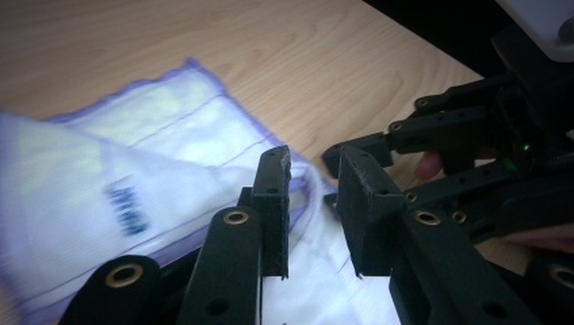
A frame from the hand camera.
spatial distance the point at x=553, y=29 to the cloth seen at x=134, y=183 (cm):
18
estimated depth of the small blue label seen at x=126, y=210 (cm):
14
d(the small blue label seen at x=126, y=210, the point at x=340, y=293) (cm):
12
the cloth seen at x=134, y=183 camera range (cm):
15
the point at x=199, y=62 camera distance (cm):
23
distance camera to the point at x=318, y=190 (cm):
18
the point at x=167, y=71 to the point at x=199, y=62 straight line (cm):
3
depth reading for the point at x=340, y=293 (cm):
15
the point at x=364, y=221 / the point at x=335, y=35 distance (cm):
27
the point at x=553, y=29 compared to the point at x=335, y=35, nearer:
point at x=553, y=29
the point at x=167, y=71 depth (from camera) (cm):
22
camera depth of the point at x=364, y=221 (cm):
8
